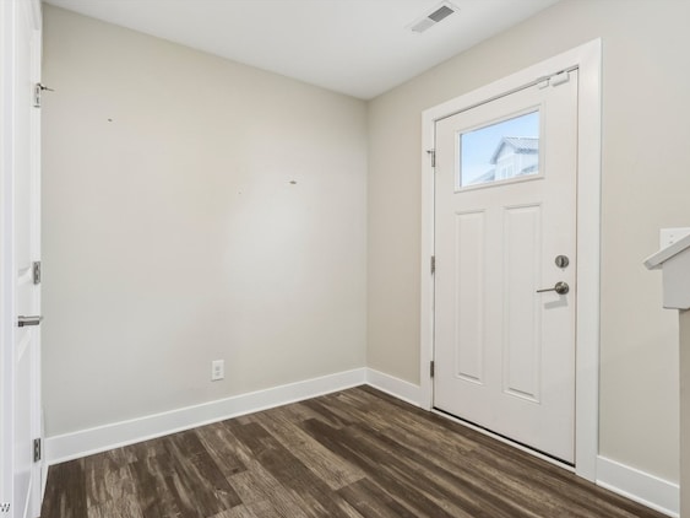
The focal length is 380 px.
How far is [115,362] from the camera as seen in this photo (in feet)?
7.02

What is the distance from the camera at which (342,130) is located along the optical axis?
315 centimetres

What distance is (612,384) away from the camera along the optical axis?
1.82 meters

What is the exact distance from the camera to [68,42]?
199cm

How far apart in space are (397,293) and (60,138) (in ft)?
7.85

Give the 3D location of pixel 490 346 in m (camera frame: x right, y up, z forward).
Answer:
(0.90, -0.54, 2.35)

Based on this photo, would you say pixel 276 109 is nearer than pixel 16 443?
No

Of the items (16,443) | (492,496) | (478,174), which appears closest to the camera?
(16,443)

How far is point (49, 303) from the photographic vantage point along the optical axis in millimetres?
1938

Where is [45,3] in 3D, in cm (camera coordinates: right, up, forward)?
(-157, 134, 193)

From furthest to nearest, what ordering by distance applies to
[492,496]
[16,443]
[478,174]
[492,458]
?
[478,174]
[492,458]
[492,496]
[16,443]

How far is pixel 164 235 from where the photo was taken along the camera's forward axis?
229 cm

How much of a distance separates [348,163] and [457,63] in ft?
3.60

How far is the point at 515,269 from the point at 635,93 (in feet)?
3.27

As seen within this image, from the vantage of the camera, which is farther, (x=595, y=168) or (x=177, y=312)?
(x=177, y=312)

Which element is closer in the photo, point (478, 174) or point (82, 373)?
point (82, 373)

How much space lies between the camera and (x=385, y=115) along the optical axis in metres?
3.12

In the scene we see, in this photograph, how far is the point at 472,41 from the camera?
2.37 metres

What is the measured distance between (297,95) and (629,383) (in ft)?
8.92

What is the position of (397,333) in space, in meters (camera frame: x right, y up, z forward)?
(0.41, -0.59, 3.01)

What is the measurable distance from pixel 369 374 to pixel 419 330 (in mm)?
718

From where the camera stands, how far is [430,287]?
2714 millimetres

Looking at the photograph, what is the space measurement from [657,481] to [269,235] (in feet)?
8.11
